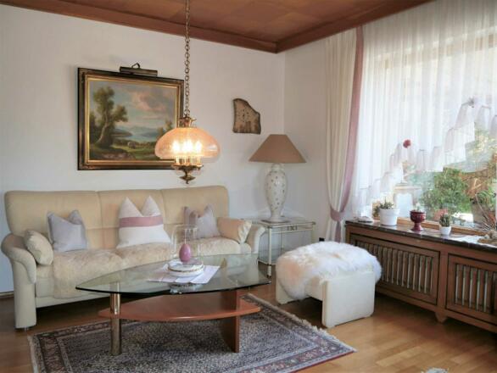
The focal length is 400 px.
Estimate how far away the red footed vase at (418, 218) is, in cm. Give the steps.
Edge pixels: (418, 207), (418, 232)
Actual span ≈ 19.7 cm
Span in the image = 232 - 207 = 25 px
Depth = focal length · actual span / span in the image = 400 · 19.7 / 25 = 315.2 cm
